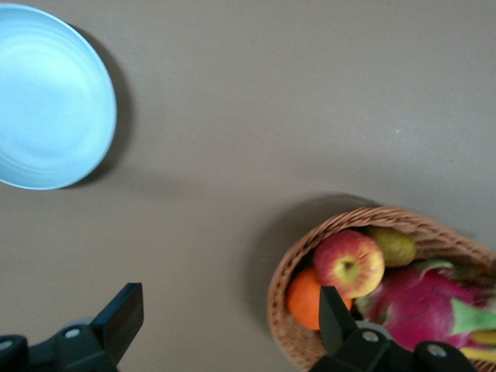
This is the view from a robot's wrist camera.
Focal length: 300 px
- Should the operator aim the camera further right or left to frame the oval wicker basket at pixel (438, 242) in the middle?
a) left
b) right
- b) right
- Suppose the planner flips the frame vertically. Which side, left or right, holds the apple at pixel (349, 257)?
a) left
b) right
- b) right
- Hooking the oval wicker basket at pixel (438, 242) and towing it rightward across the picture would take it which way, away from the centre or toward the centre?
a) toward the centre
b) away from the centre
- b) away from the centre
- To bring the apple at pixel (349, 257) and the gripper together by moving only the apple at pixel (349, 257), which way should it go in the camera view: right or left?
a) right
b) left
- b) left
